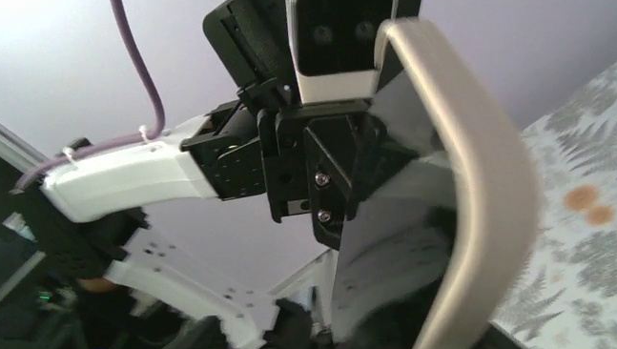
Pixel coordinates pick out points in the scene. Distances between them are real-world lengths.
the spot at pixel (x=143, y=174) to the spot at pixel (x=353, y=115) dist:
23.7 centimetres
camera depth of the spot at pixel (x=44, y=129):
75.2 centimetres
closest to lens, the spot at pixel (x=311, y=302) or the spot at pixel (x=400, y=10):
The spot at pixel (x=400, y=10)
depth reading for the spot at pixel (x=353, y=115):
18.9 centimetres
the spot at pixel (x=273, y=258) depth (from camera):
87.4 centimetres
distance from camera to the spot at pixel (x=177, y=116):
72.9 centimetres
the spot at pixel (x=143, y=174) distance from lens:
36.0 centimetres
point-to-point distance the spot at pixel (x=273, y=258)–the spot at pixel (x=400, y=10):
75.4 centimetres
